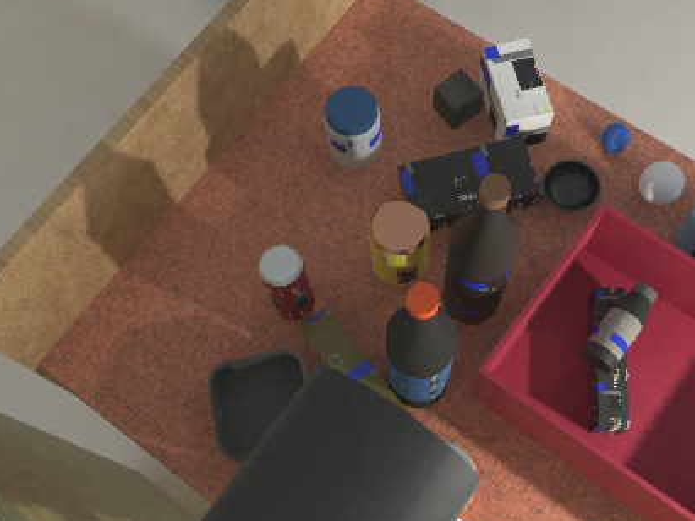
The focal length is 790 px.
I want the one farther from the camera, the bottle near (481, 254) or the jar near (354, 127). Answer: The jar.
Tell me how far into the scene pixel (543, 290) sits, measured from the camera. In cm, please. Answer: 90.9 centimeters.
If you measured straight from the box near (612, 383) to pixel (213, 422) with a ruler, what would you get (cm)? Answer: 48.7 centimeters.
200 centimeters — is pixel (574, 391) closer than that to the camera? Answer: Yes.
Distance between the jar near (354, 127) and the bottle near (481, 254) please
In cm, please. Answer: 29.1 centimeters.
